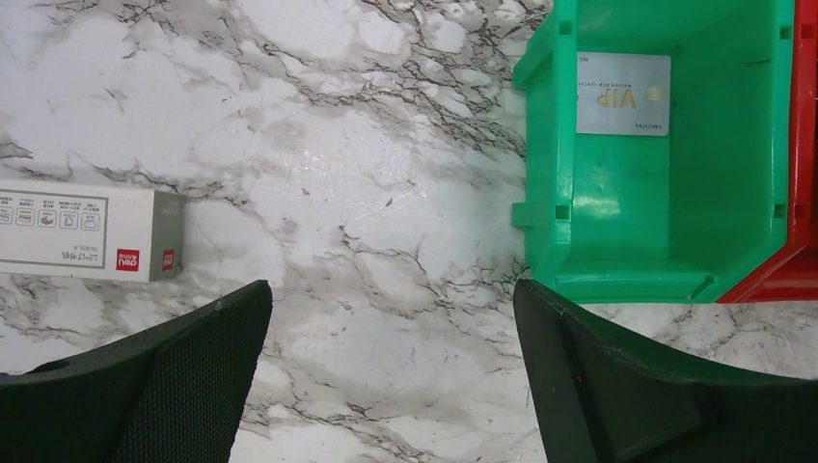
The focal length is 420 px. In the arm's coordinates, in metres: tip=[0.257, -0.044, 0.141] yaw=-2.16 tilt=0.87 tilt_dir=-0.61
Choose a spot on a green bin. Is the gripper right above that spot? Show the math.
Green bin: at (651, 212)
Going straight down, the gripper lands at: (393, 264)
Gap right in the image ≈ 0.176 m
Gap up in the image ≈ 0.034 m
Image right, in the arm's axes = (cos(yaw), sin(yaw)) = (cos(-2.16), sin(-2.16)) = (-0.556, -0.831)
Image up, in the arm's axes = (-sin(yaw), cos(yaw)) = (0.831, -0.556)
Move = gap right × image right + gap up × image up = 0.176 × (-0.556, -0.831) + 0.034 × (0.831, -0.556) = (-0.070, -0.165) m
Target = tip + move = (0.257, -0.044) + (-0.070, -0.165) = (0.187, -0.209) m
Length of the move = √((-0.070)² + (-0.165)²) = 0.179 m
Lined up (within 0.02 m)? 0.179 ≥ 0.02, so no
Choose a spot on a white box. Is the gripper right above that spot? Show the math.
White box: at (80, 231)
Going straight down, the gripper lands at: (393, 264)
Gap right in the image ≈ -0.179 m
Gap up in the image ≈ 0.021 m
Image right, in the arm's axes = (cos(yaw), sin(yaw)) = (cos(-2.16), sin(-2.16)) = (-0.556, -0.831)
Image up, in the arm's axes = (-sin(yaw), cos(yaw)) = (0.831, -0.556)
Move = gap right × image right + gap up × image up = -0.179 × (-0.556, -0.831) + 0.021 × (0.831, -0.556) = (0.117, 0.137) m
Target = tip + move = (0.257, -0.044) + (0.117, 0.137) = (0.374, 0.093) m
Length of the move = √(0.117² + 0.137²) = 0.180 m
Lined up (within 0.02 m)? 0.180 ≥ 0.02, so no
